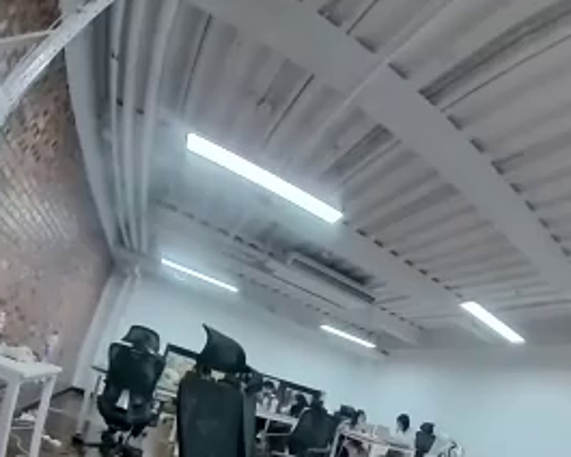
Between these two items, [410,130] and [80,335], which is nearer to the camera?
[410,130]

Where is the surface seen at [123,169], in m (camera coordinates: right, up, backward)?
(-1.405, 0.571, -2.969)

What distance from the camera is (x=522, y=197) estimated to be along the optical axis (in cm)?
215.6

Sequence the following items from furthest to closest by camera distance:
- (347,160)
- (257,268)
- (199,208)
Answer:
1. (257,268)
2. (199,208)
3. (347,160)

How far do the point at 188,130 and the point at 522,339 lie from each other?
3.682 meters

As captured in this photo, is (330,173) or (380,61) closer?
(380,61)

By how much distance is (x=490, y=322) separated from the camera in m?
2.783

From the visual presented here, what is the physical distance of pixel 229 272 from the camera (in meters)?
4.910

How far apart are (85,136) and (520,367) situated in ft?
16.869

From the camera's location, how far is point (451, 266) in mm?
3259

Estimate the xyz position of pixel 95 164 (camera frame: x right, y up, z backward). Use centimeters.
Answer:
(-166.7, 63.8, -295.3)

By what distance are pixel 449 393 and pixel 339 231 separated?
297.0 cm

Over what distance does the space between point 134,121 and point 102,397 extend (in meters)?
2.160

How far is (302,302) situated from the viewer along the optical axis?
4.901m

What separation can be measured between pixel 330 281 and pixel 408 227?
1.349 metres

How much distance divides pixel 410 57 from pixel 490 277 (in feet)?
8.197

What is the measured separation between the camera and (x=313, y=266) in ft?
13.010

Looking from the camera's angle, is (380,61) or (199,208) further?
(199,208)

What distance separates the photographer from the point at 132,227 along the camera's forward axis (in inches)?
161.04

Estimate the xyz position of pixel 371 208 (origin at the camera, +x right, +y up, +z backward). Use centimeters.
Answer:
(77.3, 20.9, -301.4)

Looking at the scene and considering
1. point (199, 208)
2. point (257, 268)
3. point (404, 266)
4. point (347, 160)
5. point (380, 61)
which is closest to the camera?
point (380, 61)

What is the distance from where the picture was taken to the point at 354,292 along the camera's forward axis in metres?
4.125

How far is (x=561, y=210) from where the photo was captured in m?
2.043
